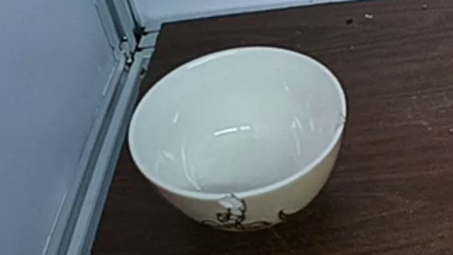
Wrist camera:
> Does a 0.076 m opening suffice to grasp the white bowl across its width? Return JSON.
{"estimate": false}
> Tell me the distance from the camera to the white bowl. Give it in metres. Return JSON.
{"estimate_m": 0.284}
